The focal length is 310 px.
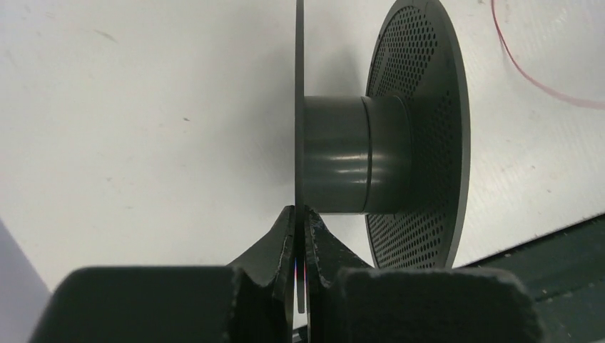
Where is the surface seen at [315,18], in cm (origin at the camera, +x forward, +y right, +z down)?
(29.0, 0.8, -14.6)

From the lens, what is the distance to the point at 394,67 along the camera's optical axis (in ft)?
0.607

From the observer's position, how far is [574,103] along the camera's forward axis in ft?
0.907

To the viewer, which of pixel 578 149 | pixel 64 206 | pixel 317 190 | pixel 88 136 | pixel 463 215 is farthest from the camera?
pixel 64 206

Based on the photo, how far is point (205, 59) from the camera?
312 millimetres

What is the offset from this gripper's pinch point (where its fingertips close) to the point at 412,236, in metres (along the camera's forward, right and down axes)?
(0.011, 0.056, 0.013)

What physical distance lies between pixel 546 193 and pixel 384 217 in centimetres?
20.5

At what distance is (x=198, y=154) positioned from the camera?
33.5 cm

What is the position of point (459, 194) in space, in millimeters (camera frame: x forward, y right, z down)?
(120, 60, 7)

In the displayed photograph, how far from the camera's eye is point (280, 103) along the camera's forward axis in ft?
1.022

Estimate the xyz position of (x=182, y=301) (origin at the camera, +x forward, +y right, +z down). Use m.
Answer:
(0.031, -0.013, 0.013)

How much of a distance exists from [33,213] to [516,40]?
1.860 ft

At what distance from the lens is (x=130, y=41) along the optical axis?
31.8cm

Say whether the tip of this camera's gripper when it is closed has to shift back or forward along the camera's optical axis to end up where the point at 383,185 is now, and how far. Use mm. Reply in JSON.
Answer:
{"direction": "forward", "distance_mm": 22}

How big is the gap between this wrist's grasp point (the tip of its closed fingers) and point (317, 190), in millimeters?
26

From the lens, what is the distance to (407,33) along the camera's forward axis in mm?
168

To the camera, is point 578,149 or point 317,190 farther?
point 578,149

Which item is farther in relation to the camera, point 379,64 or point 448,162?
point 379,64

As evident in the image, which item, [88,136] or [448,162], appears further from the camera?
[88,136]

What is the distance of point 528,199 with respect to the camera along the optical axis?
0.299 metres

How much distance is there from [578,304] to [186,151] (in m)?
0.442

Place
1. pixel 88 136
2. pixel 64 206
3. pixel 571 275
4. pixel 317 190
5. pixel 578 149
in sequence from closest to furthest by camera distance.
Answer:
pixel 317 190, pixel 578 149, pixel 571 275, pixel 88 136, pixel 64 206

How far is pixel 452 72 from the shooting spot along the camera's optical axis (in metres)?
0.125

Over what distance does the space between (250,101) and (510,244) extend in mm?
301

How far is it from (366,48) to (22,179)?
0.431 metres

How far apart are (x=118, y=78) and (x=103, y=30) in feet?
0.162

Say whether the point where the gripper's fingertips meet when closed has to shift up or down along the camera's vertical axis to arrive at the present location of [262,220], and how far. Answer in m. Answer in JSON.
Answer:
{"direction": "down", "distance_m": 0.032}
